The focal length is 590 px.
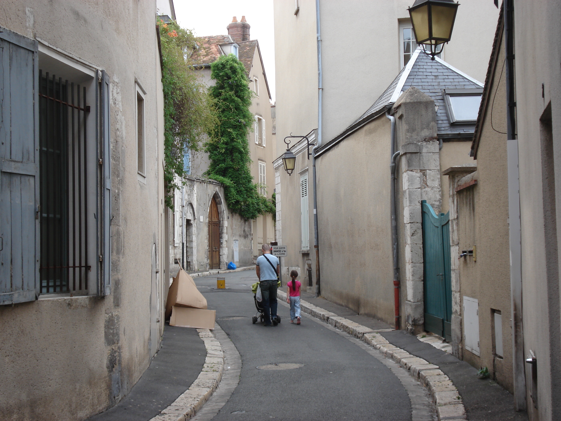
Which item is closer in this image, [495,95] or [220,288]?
[495,95]

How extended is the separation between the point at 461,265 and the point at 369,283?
437 cm

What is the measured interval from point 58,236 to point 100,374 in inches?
49.1

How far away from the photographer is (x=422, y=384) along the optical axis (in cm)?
656

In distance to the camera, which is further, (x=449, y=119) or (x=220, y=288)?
(x=220, y=288)

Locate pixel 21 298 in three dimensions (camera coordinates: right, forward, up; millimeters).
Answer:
(-1844, 4168, -624)

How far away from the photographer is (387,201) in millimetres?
10344

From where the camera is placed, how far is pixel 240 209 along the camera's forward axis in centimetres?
3375

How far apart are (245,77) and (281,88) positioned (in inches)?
457

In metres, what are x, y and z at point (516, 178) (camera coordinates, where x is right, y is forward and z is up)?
(2.00, 4.96, 0.27)

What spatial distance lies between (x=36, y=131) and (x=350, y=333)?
7277 millimetres

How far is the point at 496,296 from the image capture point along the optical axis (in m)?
5.96

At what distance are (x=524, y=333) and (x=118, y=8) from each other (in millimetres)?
4811

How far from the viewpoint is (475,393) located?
5656mm

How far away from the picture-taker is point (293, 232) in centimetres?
1964

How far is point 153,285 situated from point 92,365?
2915 millimetres

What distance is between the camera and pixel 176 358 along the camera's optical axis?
7.53 metres

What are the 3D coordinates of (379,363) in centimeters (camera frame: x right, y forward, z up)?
(130, 777, -202)

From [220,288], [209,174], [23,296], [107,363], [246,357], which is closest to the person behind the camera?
[23,296]

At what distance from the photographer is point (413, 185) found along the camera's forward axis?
9.45 metres

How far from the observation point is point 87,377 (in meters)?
4.88

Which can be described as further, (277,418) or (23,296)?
(277,418)

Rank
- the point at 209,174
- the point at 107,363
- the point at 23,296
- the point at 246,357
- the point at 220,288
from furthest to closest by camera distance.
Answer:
1. the point at 209,174
2. the point at 220,288
3. the point at 246,357
4. the point at 107,363
5. the point at 23,296
